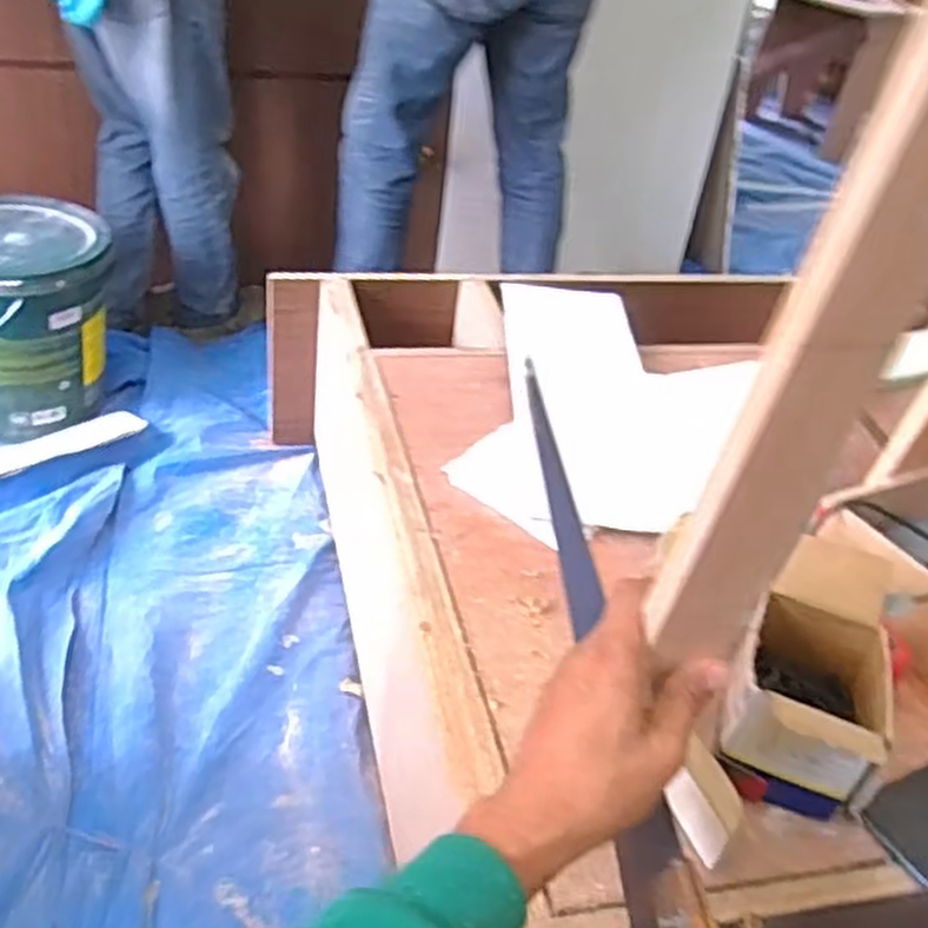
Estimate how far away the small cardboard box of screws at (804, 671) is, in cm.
69.4
